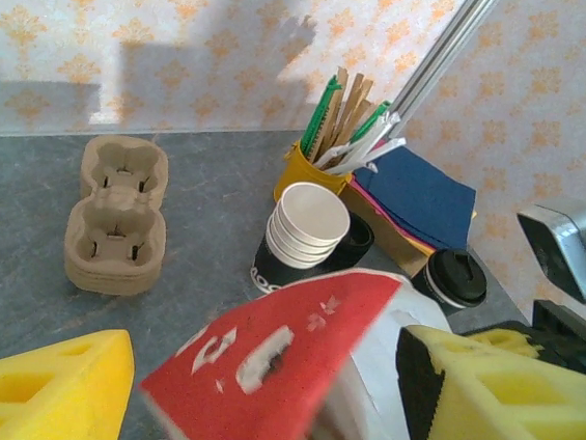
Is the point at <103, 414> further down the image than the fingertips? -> yes
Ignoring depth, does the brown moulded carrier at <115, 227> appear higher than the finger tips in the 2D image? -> yes
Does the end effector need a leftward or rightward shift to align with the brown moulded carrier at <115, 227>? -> left
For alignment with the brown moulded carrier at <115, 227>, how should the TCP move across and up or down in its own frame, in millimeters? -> left: 181 / down: 180
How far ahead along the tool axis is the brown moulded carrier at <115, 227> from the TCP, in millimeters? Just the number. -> 362
